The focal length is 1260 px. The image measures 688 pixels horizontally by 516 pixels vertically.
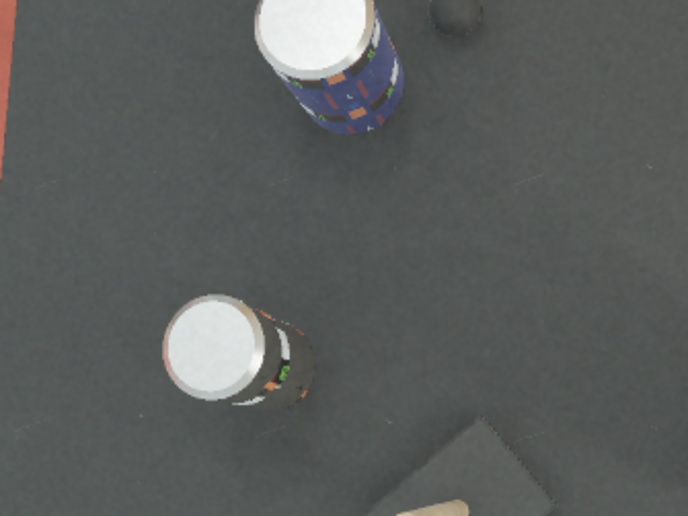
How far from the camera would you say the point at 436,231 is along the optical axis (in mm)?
761

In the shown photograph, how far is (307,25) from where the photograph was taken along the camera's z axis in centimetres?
66.8

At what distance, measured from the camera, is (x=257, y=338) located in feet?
2.080

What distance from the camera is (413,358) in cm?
75.1

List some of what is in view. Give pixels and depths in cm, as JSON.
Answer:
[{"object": "can", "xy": [329, 48], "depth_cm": 66.3}]

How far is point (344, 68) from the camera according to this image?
664mm

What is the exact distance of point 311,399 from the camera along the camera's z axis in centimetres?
75.9

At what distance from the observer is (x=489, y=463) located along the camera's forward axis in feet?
2.358
